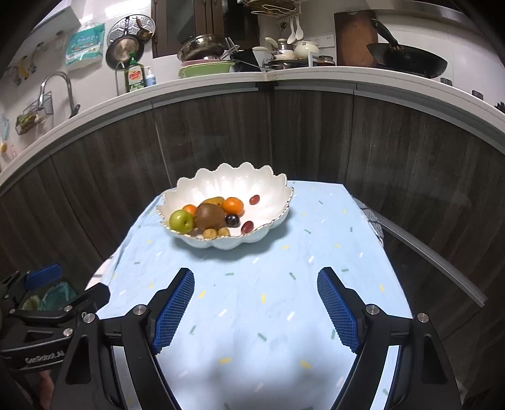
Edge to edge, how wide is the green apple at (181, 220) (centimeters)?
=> About 4.8 centimeters.
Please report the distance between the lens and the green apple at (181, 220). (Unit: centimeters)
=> 33.6 centimeters, roughly.
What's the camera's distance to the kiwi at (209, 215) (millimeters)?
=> Maybe 355 millimeters.
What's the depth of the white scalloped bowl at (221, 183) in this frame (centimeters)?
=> Estimated at 49.7 centimeters.
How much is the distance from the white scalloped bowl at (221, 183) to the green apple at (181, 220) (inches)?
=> ~7.6 inches
